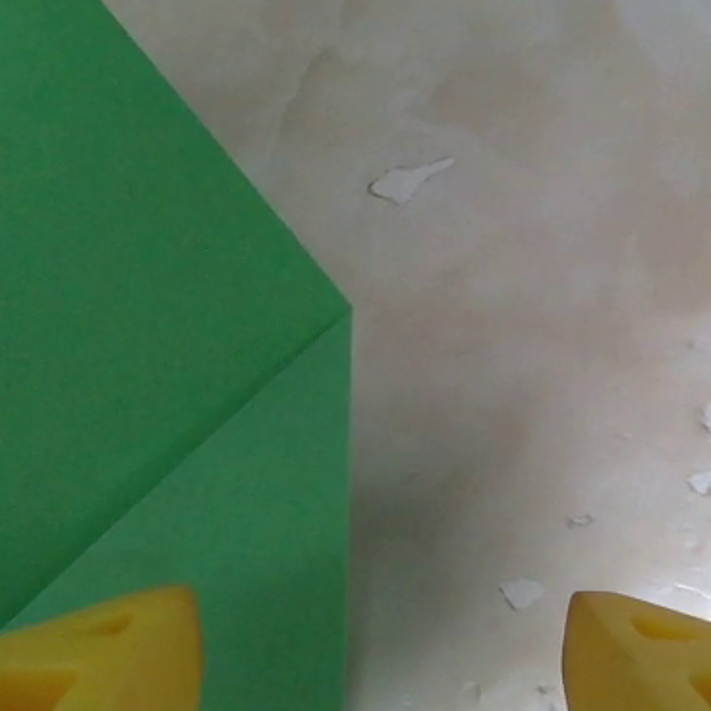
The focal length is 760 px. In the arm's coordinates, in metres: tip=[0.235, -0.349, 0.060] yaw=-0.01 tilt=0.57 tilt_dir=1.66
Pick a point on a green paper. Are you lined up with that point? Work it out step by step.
Green paper: pixel (16, 406)
Spot straight below the gripper: (397, 564)
Gap right in the picture ≈ -0.052 m
Gap up in the picture ≈ 0.027 m
Picture right, in the arm's axes = (cos(yaw), sin(yaw)) = (cos(-0.01), sin(-0.01)) = (1.000, -0.010)
Picture up, in the arm's axes = (-sin(yaw), cos(yaw)) = (0.010, 1.000)
Move = gap right · picture right + gap up · picture up = -0.052 · (1.000, -0.010) + 0.027 · (0.010, 1.000) = (-0.052, 0.028) m
Target = tip + move = (0.235, -0.349) + (-0.052, 0.028) = (0.183, -0.321) m
Length of the move = √((-0.052)² + 0.028²) = 0.059 m
Lined up (within 0.02 m)? 0.059 ≥ 0.02, so no
